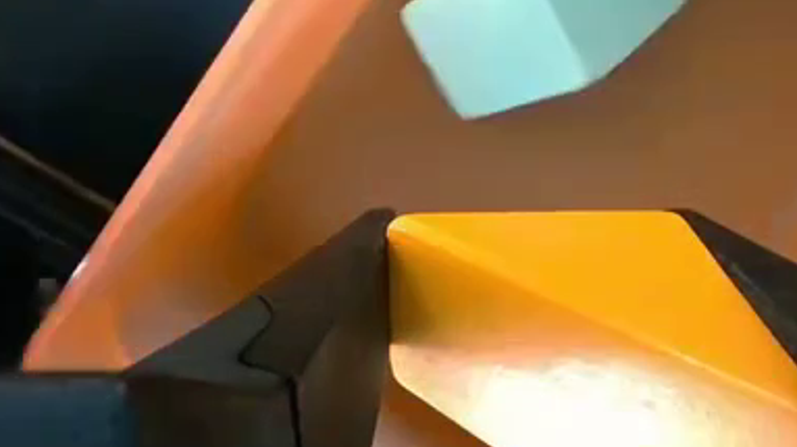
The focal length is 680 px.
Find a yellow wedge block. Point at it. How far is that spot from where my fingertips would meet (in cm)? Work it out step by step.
Where the fingertips would meet: at (539, 244), depth: about 11.0 cm
Yellow wedge block: at (569, 298), depth: about 7.5 cm
Forward = object depth - fingertip depth = 7.5 - 11.0 = -3.5 cm
Right of the fingertips: about 0.0 cm
Down from the fingertips: about 0.0 cm
Total distance = sqrt(forward^2 + right^2 + down^2) = sqrt((-3.5)^2 + 0.0^2 + 0.0^2) = 3.5 cm
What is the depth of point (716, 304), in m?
0.08
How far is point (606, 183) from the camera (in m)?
0.16
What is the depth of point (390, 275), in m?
0.09
